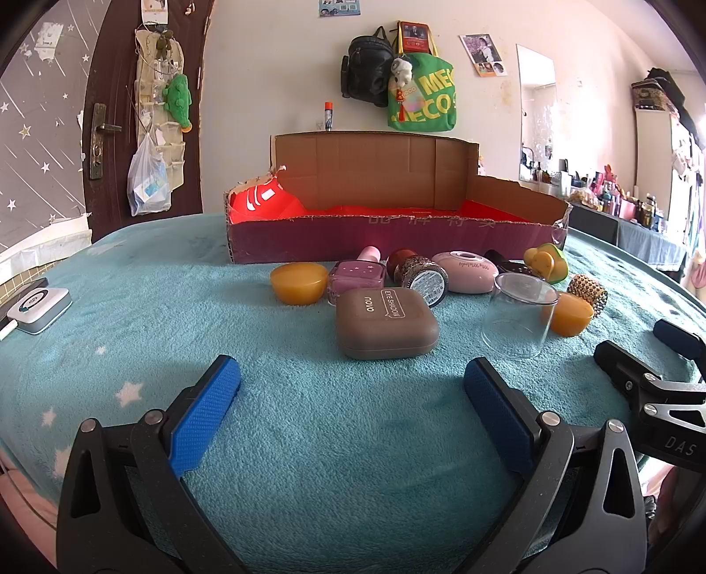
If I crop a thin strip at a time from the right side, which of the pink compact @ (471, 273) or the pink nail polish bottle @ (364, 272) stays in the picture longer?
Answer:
the pink nail polish bottle
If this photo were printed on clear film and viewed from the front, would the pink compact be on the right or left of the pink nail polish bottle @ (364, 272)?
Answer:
right
